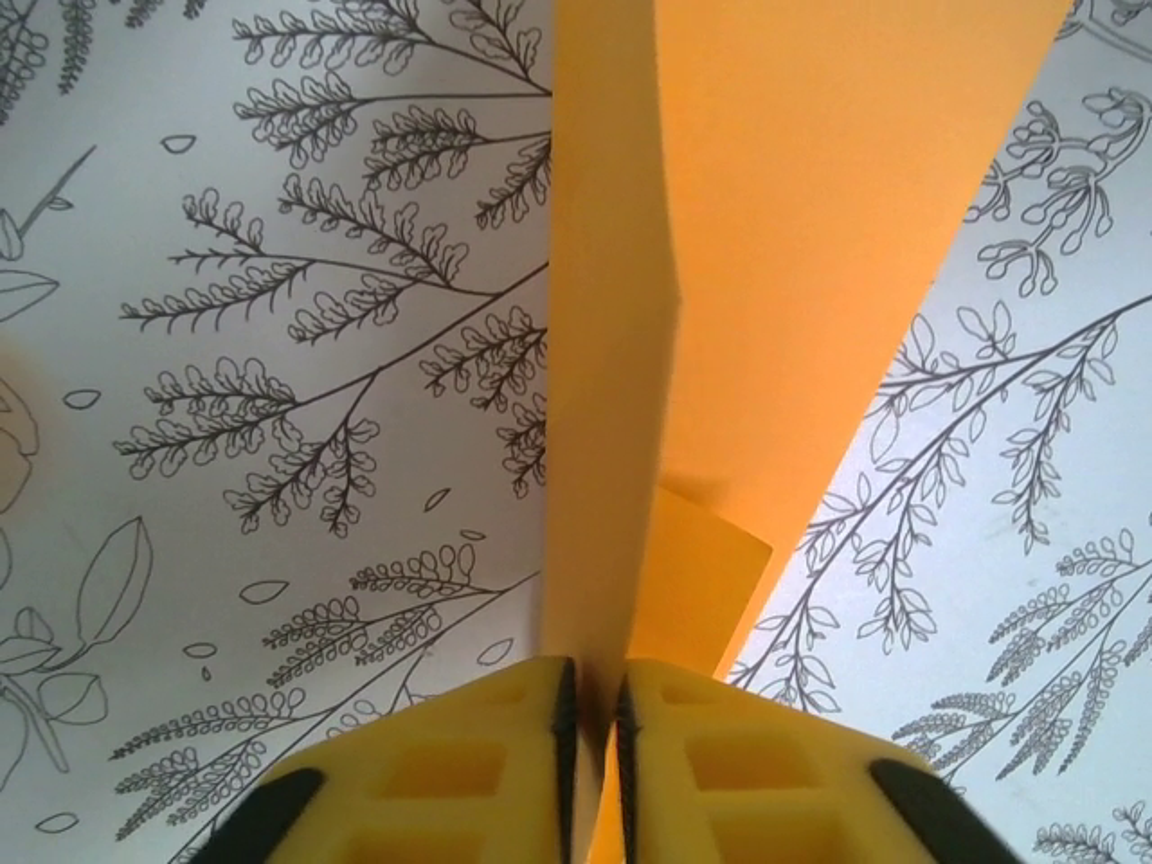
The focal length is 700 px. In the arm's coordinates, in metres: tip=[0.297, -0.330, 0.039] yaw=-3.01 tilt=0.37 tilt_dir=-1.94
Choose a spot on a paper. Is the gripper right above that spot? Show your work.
Paper: at (274, 405)
Where the gripper would land: (595, 689)
Gap right in the image ≈ -0.043 m
Gap up in the image ≈ 0.038 m
Image right, in the arm's axes = (cos(yaw), sin(yaw)) = (cos(-3.01), sin(-3.01)) = (-0.991, -0.131)
Image up, in the arm's axes = (-sin(yaw), cos(yaw)) = (0.131, -0.991)
Move = gap right · image right + gap up · image up = -0.043 · (-0.991, -0.131) + 0.038 · (0.131, -0.991) = (0.048, -0.032) m
Goal = tip + move = (0.297, -0.330) + (0.048, -0.032) = (0.345, -0.362) m
Length of the move = √(0.048² + (-0.032)²) = 0.058 m
Lined up (within 0.02 m)? 0.058 ≥ 0.02, so no
